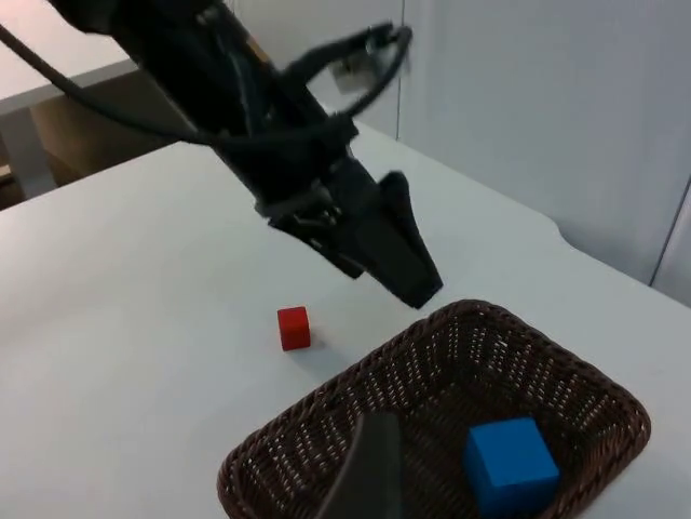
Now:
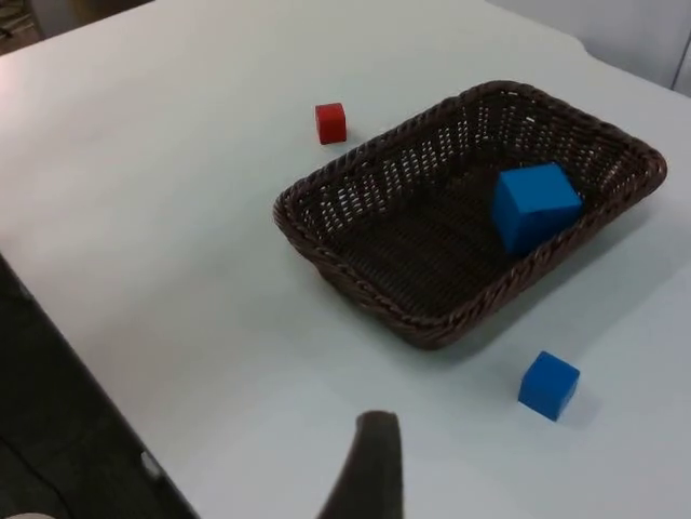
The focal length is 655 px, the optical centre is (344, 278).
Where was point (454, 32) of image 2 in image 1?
[426, 209]
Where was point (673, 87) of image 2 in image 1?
[652, 281]
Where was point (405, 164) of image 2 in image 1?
[369, 399]
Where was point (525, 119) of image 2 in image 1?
[497, 342]
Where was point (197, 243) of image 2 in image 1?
[137, 487]
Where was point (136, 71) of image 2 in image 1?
[94, 251]
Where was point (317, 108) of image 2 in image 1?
[280, 314]
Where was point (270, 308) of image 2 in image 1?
out of view
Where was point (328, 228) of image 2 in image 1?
[283, 482]
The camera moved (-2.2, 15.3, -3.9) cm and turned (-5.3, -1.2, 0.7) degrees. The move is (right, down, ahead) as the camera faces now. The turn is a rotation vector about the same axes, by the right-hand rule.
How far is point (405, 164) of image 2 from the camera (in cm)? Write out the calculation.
In image 1: (369, 399)
Lens distortion: small
With the camera's turn undone = (369, 399) rotated by (5.3, 1.2, -0.7) degrees = (383, 337)
Parallax in y = 337 - 164 = 173 px
Pixels from centre = 337 - 278 = 59 px
Depth = (focal length * move down - pixels from centre * move ahead) / parallax = (655 * 15.3 - 59 * (-3.9)) / 173 = (10021.5 - (-230.1)) / 173 = 10251.6 / 173 = 59.3 cm
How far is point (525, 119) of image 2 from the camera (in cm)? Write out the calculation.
In image 1: (497, 342)
Lens distortion: small
With the camera's turn undone = (497, 342) rotated by (5.3, 1.2, -0.7) degrees = (511, 279)
Parallax in y = 279 - 119 = 160 px
Pixels from centre = 279 - 278 = 1 px
Depth = (focal length * move down - pixels from centre * move ahead) / parallax = (655 * 15.3 - 1 * (-3.9)) / 160 = (10021.5 - (-3.9)) / 160 = 10025.4 / 160 = 62.7 cm
